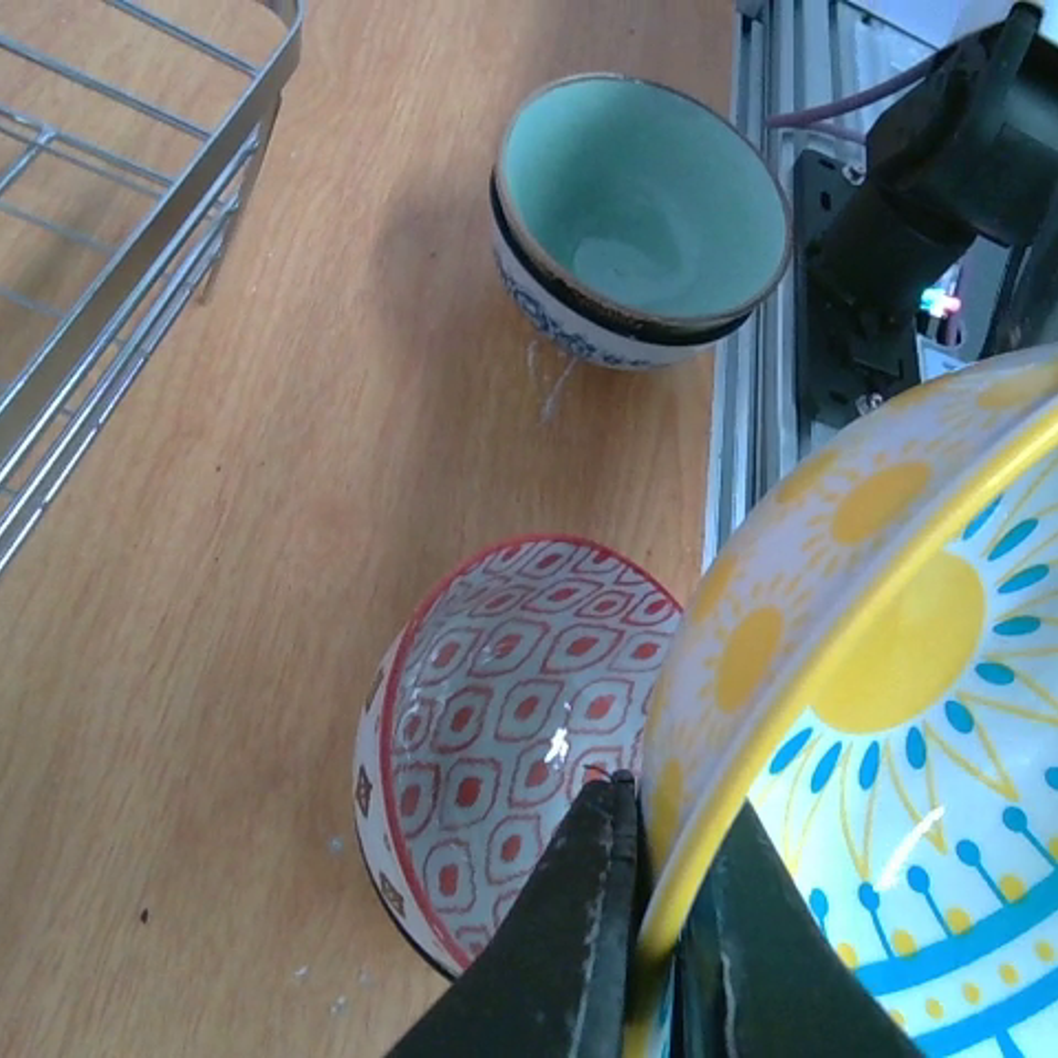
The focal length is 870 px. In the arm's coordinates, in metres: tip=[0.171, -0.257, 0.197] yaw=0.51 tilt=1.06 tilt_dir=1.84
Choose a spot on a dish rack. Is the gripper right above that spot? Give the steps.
Dish rack: at (31, 413)
Where the gripper would land: (400, 962)
Gap right in the image ~ -0.106 m
Gap up in the image ~ 0.087 m
Image right, in the arm's axes = (cos(yaw), sin(yaw)) = (cos(0.51), sin(0.51)) = (0.873, 0.488)
Image up, in the arm's axes = (-sin(yaw), cos(yaw)) = (-0.488, 0.873)
Move = gap right * image right + gap up * image up = -0.106 * (0.873, 0.488) + 0.087 * (-0.488, 0.873) = (-0.135, 0.024) m
Goal = tip + move = (0.171, -0.257) + (-0.135, 0.024) = (0.036, -0.233) m
Length of the move = sqrt((-0.135)**2 + 0.024**2) = 0.137 m
Lined up (within 0.02 m)? 0.137 >= 0.02, so no
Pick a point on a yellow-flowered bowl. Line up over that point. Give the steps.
Yellow-flowered bowl: at (1021, 666)
Where the gripper would land: (400, 962)
Gap right in the image ~ 0.067 m
Gap up in the image ~ 0.034 m
Image right, in the arm's axes = (cos(yaw), sin(yaw)) = (cos(0.51), sin(0.51)) = (0.873, 0.488)
Image up, in the arm's axes = (-sin(yaw), cos(yaw)) = (-0.488, 0.873)
Move = gap right * image right + gap up * image up = 0.067 * (0.873, 0.488) + 0.034 * (-0.488, 0.873) = (0.042, 0.062) m
Goal = tip + move = (0.171, -0.257) + (0.042, 0.062) = (0.213, -0.195) m
Length of the move = sqrt(0.042**2 + 0.062**2) = 0.075 m
Lined up before moving (within 0.02 m)? 0.075 >= 0.02, so no
